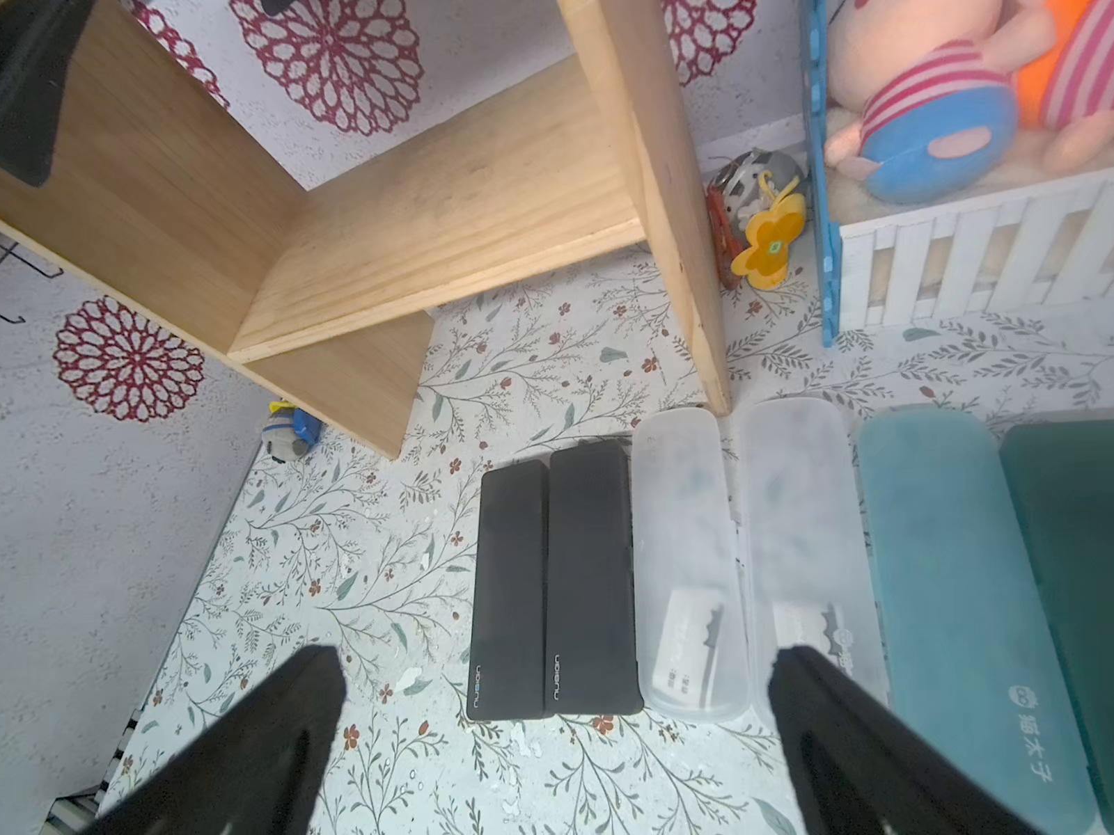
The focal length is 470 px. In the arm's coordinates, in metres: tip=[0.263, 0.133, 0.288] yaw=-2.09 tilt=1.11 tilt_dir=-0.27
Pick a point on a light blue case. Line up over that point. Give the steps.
Light blue case: pixel (973, 662)
Spot straight below the gripper: (750, 723)
Offset right in the picture ≈ 0.127 m
Offset up in the picture ≈ 0.026 m
Picture right, in the arm's axes = (cos(yaw), sin(yaw)) = (cos(-2.09), sin(-2.09)) = (-0.496, -0.868)
Picture up, in the arm's axes = (-sin(yaw), cos(yaw)) = (0.868, -0.496)
Move = offset right · picture right + offset up · picture up = 0.127 · (-0.496, -0.868) + 0.026 · (0.868, -0.496) = (-0.040, -0.123) m
New position = tip + move = (0.263, 0.133) + (-0.040, -0.123) = (0.223, 0.010) m
Distance to move = √((-0.040)² + (-0.123)²) = 0.129 m
Lined up before moving (within 0.02 m)? 0.129 ≥ 0.02, so no
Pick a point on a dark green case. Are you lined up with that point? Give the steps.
Dark green case: pixel (1079, 494)
Spot straight below the gripper: (750, 723)
Offset right in the picture ≈ 0.203 m
Offset up in the picture ≈ 0.101 m
Picture right, in the arm's axes = (cos(yaw), sin(yaw)) = (cos(-2.09), sin(-2.09)) = (-0.496, -0.868)
Picture up, in the arm's axes = (-sin(yaw), cos(yaw)) = (0.868, -0.496)
Move = offset right · picture right + offset up · picture up = 0.203 · (-0.496, -0.868) + 0.101 · (0.868, -0.496) = (-0.013, -0.226) m
New position = tip + move = (0.263, 0.133) + (-0.013, -0.226) = (0.250, -0.093) m
Distance to move = √((-0.013)² + (-0.226)²) = 0.226 m
Lined up (within 0.02 m)? 0.226 ≥ 0.02, so no
